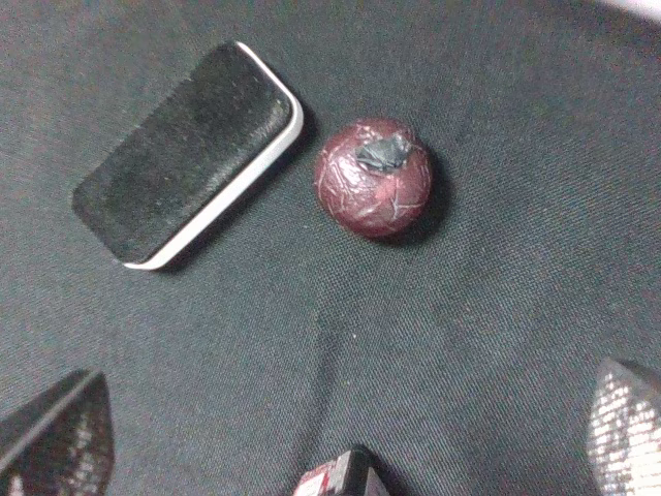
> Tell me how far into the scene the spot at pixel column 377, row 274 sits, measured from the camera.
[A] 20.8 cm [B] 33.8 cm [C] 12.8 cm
B
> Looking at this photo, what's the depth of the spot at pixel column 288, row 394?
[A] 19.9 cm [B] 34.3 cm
B
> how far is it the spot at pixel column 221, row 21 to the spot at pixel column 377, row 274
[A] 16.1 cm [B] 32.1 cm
A
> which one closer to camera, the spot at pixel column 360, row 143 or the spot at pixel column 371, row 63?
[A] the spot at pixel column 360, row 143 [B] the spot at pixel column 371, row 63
A
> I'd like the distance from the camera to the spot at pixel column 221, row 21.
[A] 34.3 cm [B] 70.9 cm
A
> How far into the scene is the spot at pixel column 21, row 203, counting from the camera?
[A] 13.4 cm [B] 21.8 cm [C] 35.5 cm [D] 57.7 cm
C
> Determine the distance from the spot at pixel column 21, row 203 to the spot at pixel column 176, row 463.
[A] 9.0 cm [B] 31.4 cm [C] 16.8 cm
C
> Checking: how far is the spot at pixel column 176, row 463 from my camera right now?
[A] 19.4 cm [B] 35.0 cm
B
